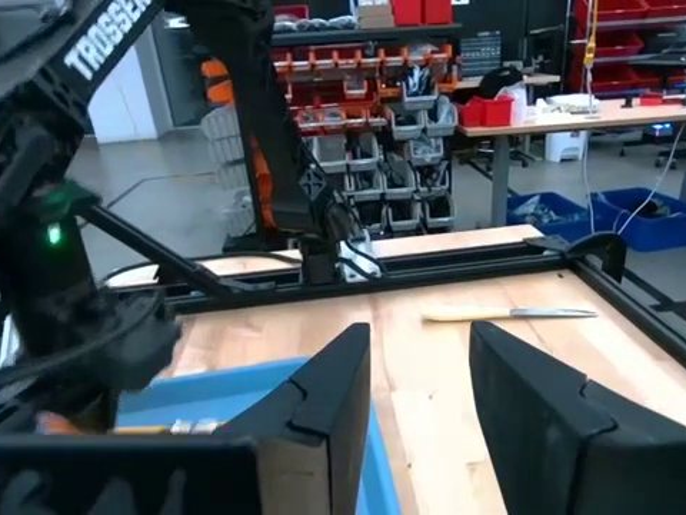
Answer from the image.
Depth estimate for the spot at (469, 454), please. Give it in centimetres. 38
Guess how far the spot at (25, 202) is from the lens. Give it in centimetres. 29
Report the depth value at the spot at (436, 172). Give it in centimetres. 220
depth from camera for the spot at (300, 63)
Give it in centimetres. 205
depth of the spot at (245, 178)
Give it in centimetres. 264
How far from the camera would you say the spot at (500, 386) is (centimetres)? 8
